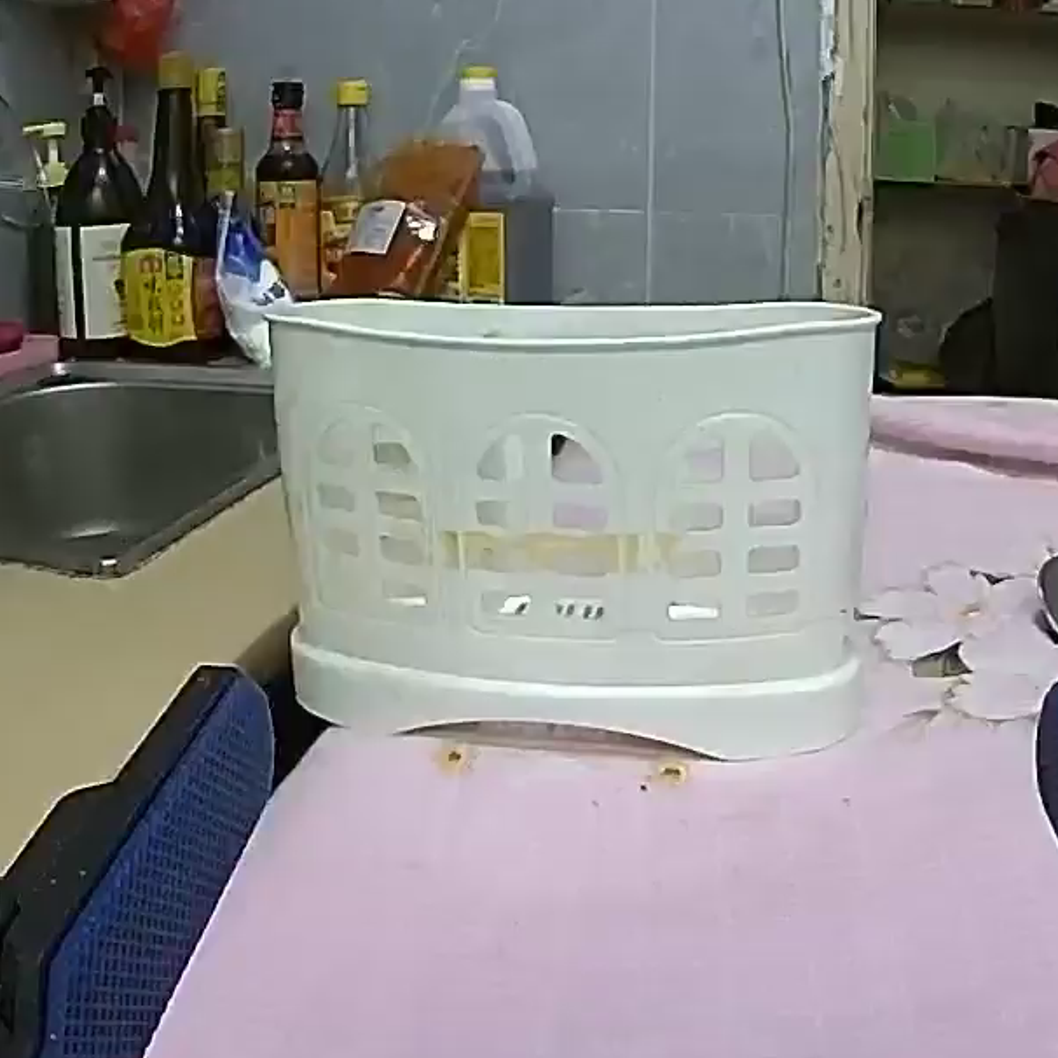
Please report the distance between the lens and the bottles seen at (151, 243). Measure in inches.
33.0 inches.
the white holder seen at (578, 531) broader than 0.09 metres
Yes.
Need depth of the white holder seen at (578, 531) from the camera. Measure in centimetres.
29.7 centimetres.
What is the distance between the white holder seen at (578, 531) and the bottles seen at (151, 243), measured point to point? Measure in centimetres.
69.2 centimetres.
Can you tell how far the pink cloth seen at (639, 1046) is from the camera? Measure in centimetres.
18.5 centimetres.
